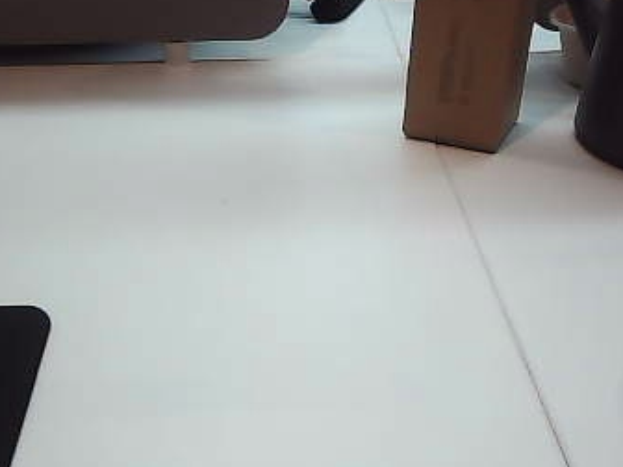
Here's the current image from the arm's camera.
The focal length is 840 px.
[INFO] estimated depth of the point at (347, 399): 35 centimetres.
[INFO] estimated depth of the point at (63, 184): 54 centimetres.
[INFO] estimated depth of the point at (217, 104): 66 centimetres.
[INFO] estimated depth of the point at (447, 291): 42 centimetres.
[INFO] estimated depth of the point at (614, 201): 51 centimetres.
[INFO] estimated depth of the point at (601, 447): 32 centimetres.
